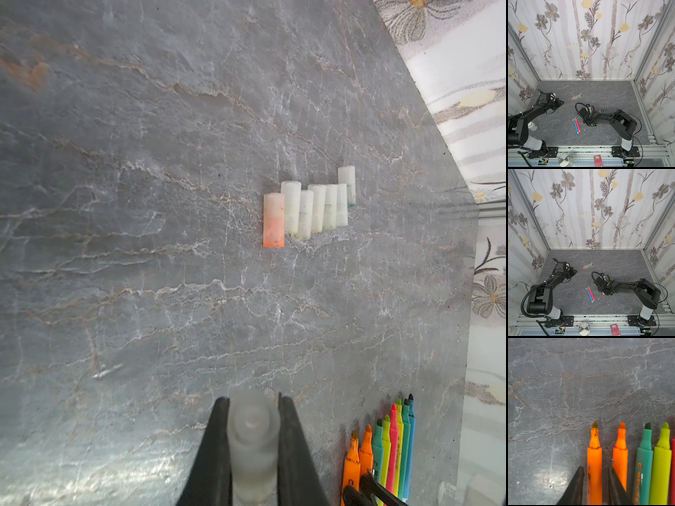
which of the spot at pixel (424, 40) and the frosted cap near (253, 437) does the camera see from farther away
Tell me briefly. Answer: I think the spot at pixel (424, 40).
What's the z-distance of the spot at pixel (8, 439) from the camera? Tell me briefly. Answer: It's roughly 4.6 inches from the lens.
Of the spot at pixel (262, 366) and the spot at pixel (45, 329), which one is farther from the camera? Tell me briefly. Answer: Looks like the spot at pixel (262, 366).
